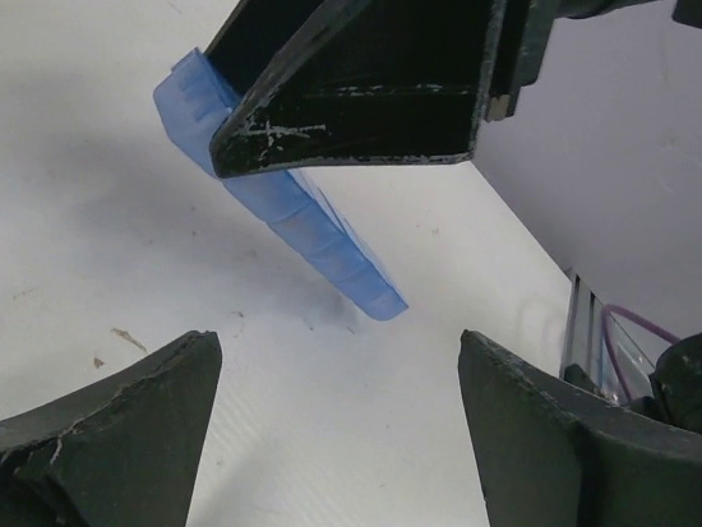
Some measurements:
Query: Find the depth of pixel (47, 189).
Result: 0.207 m.
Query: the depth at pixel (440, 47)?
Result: 0.145 m.
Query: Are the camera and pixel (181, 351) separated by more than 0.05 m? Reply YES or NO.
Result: YES.
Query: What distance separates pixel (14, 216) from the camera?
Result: 0.191 m.
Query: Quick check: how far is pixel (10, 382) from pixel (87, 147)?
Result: 0.121 m.
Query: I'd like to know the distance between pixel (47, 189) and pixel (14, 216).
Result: 0.021 m.
